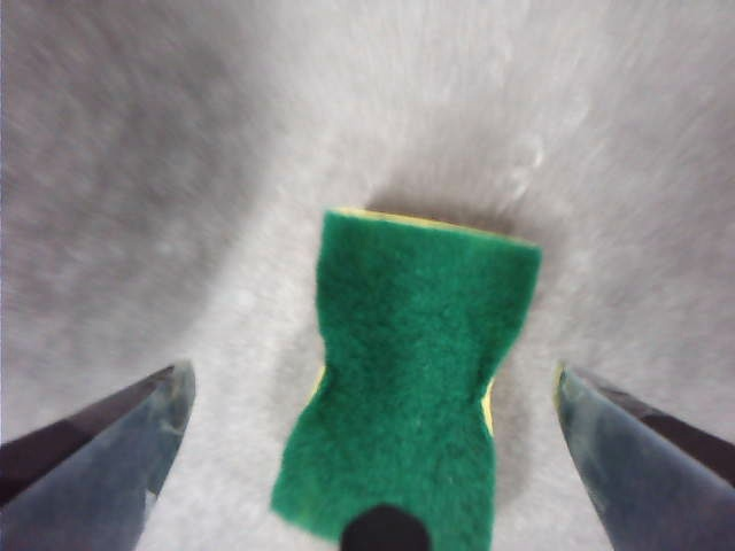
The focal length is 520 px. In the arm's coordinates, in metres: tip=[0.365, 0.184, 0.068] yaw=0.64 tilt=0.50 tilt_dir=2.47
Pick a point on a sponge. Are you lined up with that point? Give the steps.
Sponge: at (422, 299)
Going straight down, the gripper lands at: (384, 368)
Offset right in the picture ≈ 0.011 m
Offset up in the picture ≈ 0.020 m
Picture right, in the arm's axes = (cos(yaw), sin(yaw)) = (cos(0.64), sin(0.64)) = (0.802, 0.597)
Picture up, in the arm's axes = (-sin(yaw), cos(yaw)) = (-0.597, 0.802)
Move = offset right × picture right + offset up × picture up = 0.011 × (0.802, 0.597) + 0.020 × (-0.597, 0.802) = (-0.003, 0.023) m
Goal = tip + move = (0.365, 0.184) + (-0.003, 0.023) = (0.362, 0.207) m
Distance to move = √((-0.003)² + 0.023²) = 0.023 m
Lined up (within 0.02 m)? 0.023 ≥ 0.02, so no
